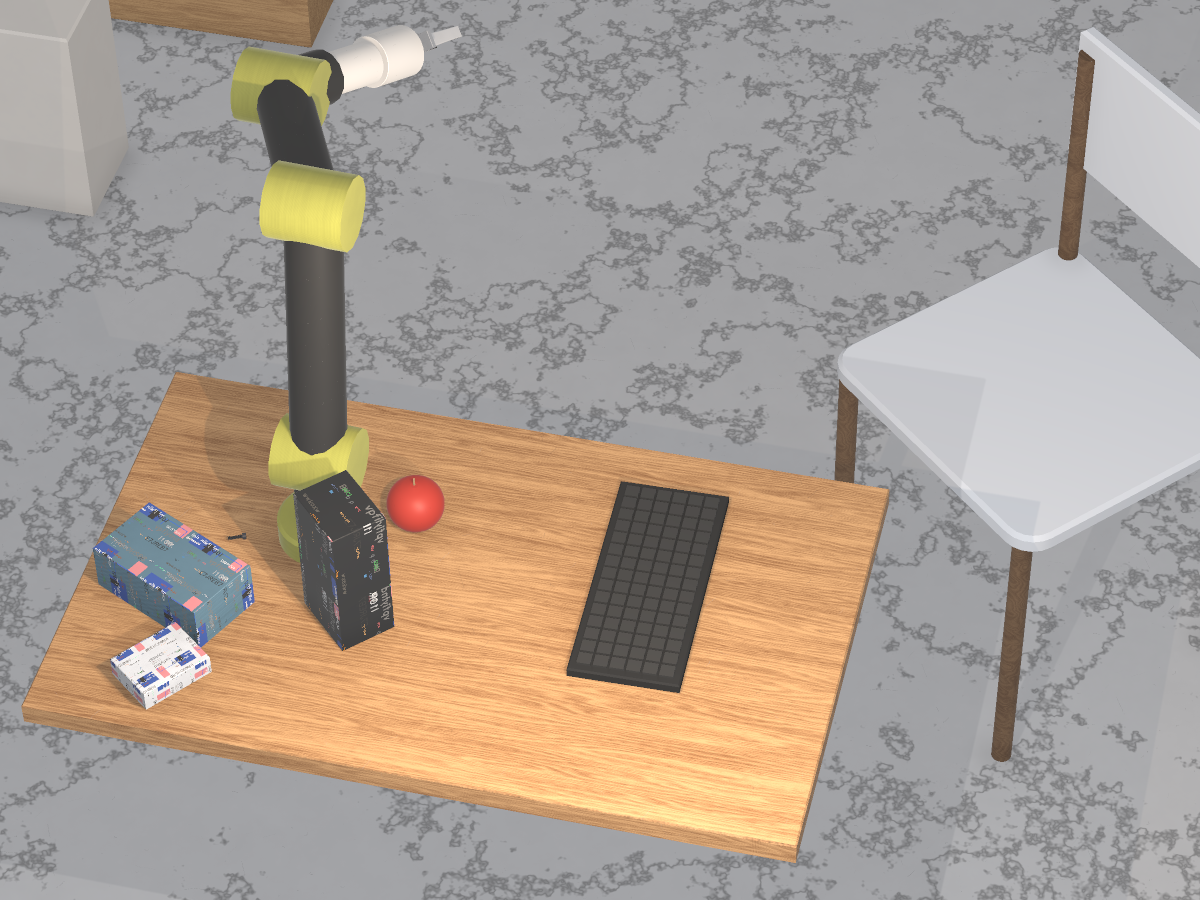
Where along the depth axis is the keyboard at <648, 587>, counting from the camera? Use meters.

4.20

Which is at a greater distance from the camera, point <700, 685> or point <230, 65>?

point <230, 65>

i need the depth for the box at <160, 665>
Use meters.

4.11

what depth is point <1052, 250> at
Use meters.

5.15

